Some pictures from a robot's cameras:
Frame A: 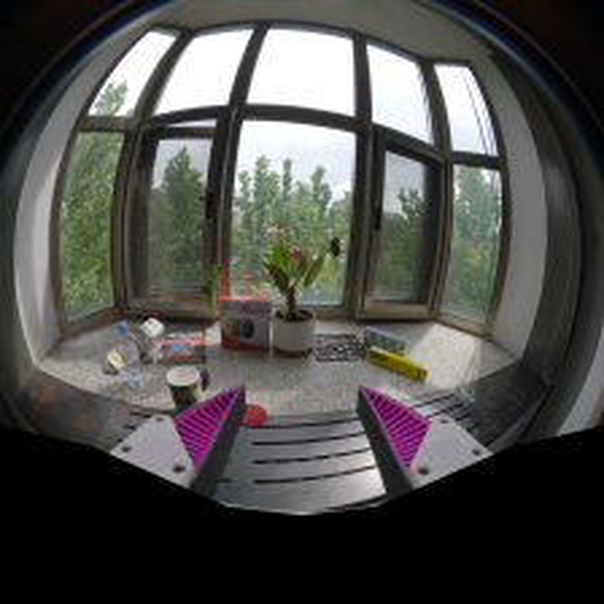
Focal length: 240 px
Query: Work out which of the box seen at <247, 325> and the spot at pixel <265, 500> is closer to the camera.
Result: the spot at pixel <265, 500>
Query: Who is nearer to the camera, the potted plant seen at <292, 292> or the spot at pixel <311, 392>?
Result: the spot at pixel <311, 392>
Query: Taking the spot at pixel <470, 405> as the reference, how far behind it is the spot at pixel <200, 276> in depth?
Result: 52.8 cm
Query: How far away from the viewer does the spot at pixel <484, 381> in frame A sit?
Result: 72.6 cm
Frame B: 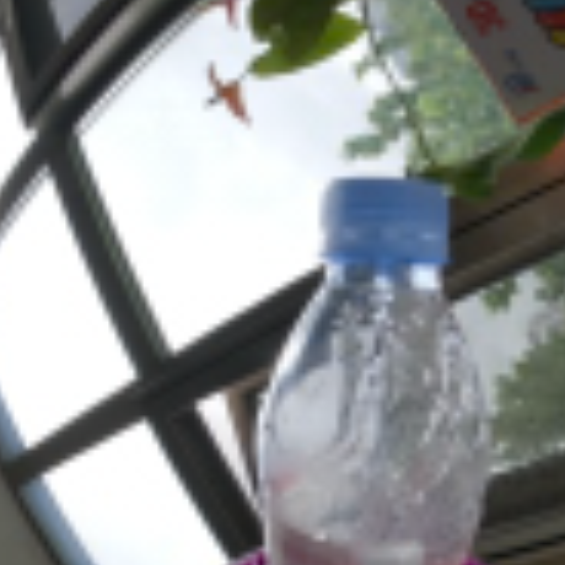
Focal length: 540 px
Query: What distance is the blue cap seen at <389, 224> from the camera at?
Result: 10.4 cm
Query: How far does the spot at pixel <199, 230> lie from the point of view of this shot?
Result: 112.0 cm
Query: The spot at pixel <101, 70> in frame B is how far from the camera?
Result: 116.5 cm
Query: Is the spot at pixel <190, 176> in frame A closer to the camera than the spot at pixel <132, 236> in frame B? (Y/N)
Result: Y
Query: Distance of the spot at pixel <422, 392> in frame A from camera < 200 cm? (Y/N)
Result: Y
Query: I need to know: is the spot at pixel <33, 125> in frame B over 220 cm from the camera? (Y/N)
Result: N
